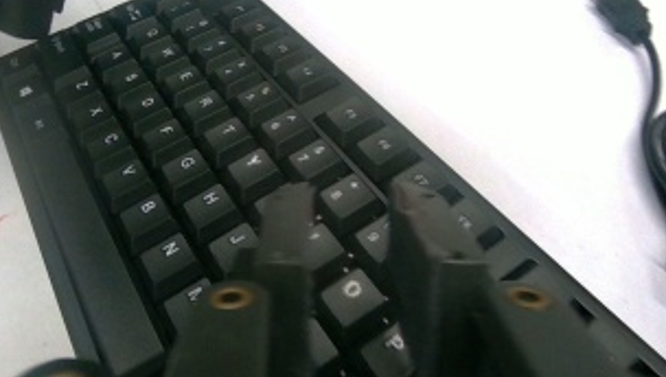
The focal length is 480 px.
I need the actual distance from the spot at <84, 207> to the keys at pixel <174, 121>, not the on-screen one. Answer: 4.4 centimetres.
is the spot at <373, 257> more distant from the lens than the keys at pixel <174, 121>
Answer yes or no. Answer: No.
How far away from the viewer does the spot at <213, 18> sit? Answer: 21.8 centimetres.
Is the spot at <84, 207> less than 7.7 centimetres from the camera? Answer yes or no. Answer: No.
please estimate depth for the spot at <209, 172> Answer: 16.0 centimetres.
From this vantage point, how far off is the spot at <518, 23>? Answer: 23.7 centimetres.
